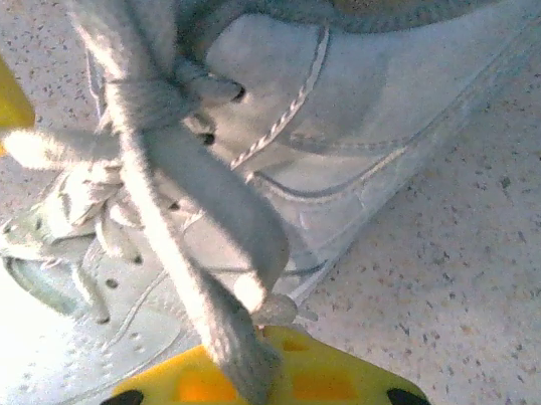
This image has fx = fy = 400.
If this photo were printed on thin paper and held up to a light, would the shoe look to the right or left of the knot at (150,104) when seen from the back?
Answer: Left.
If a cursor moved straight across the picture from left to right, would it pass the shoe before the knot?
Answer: No.
